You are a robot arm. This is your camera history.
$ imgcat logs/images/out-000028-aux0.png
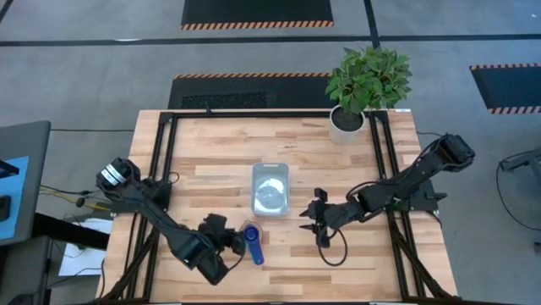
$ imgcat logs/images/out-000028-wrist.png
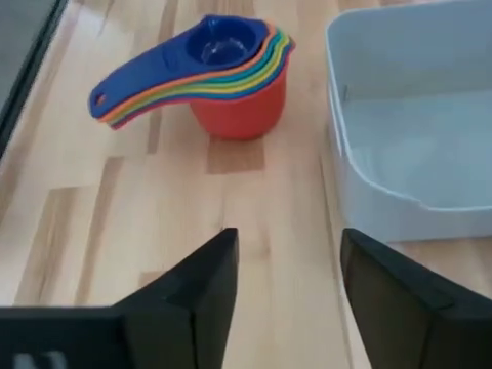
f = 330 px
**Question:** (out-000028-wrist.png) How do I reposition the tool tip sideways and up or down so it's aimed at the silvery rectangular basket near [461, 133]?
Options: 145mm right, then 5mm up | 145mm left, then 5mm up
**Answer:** 145mm right, then 5mm up

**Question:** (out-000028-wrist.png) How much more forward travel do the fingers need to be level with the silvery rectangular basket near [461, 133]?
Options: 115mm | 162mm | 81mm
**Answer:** 162mm

